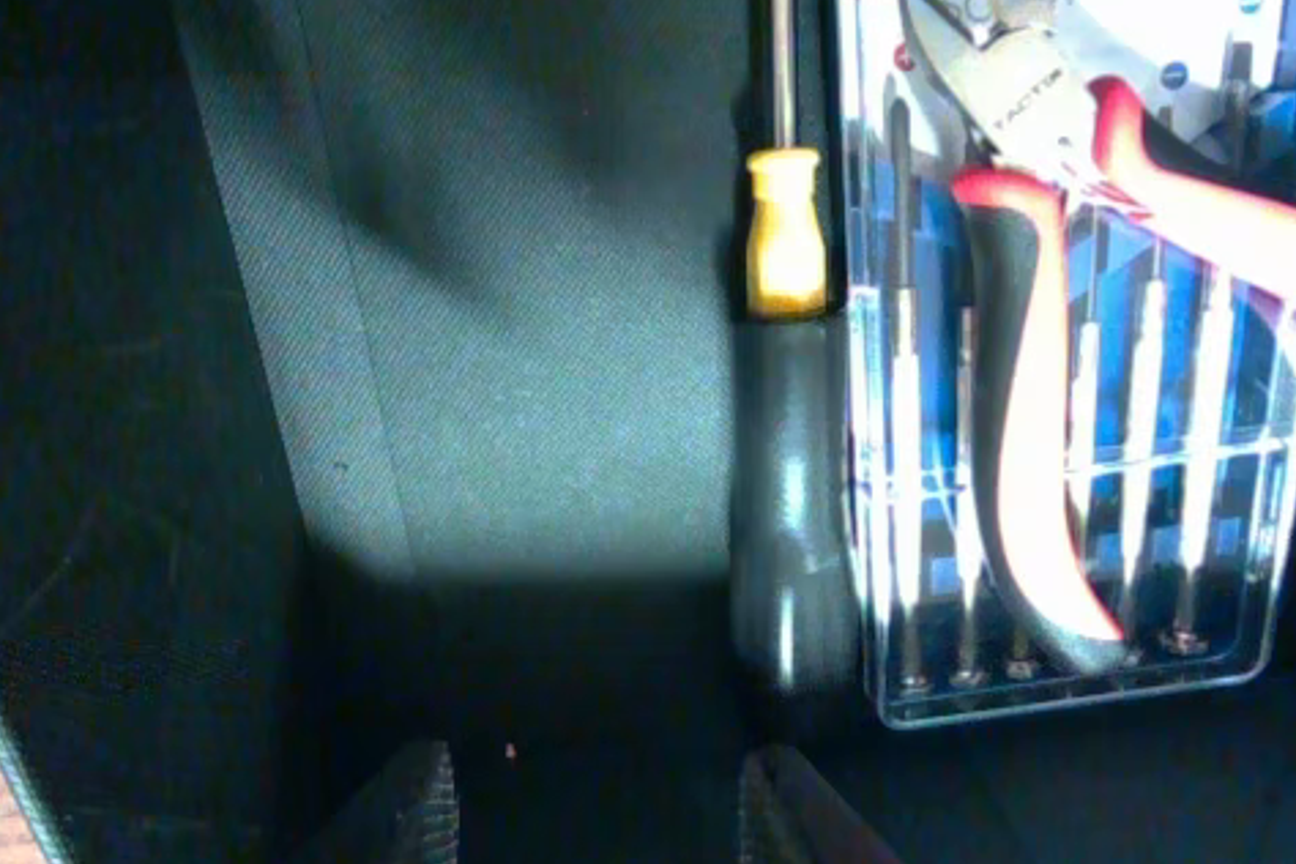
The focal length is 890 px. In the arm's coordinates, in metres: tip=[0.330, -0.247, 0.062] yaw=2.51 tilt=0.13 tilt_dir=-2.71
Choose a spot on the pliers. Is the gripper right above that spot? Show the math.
Pliers: at (1075, 146)
Spot straight below the gripper: (576, 532)
Error right in the image ≈ 0.066 m
Error up in the image ≈ 0.067 m
Image right, in the arm's axes = (cos(yaw), sin(yaw)) = (cos(2.51), sin(2.51)) = (-0.807, 0.590)
Image up, in the arm's axes = (-sin(yaw), cos(yaw)) = (-0.590, -0.807)
Move = error right * image right + error up * image up = 0.066 * (-0.807, 0.590) + 0.067 * (-0.590, -0.807) = (-0.093, -0.015) m
Target = tip + move = (0.330, -0.247) + (-0.093, -0.015) = (0.237, -0.262) m
Distance to move = sqrt((-0.093)^2 + (-0.015)^2) = 0.094 m
Lined up (within 0.02 m)? 0.094 >= 0.02, so no
